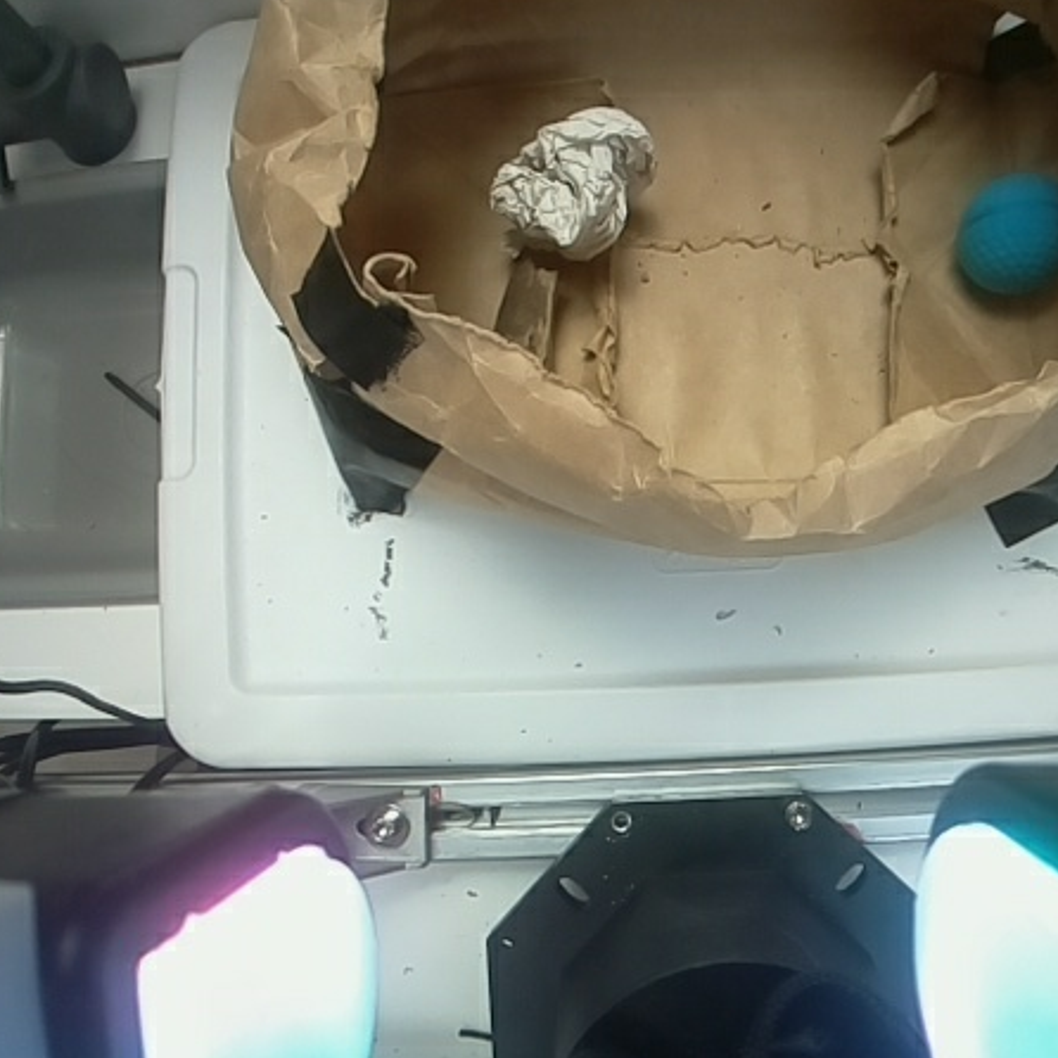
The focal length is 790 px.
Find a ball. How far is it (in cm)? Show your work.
Location: (1018, 233)
Opposite edges: (1016, 174), (1016, 297)
Apparent span = 297 - 174 = 123 px
Actual span ≈ 4.2 cm
Depth = focal length × actual span / apparent span = 790 × 4.2 / 123 = 27.0 cm
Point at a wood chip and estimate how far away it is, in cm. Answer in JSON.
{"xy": [527, 295], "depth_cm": 27.5}
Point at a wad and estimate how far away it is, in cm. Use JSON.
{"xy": [575, 179], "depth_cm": 24.7}
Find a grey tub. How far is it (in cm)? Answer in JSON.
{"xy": [10, 387], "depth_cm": 32.6}
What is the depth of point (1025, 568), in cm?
28.2
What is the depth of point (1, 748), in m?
0.295
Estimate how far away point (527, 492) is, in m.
0.187
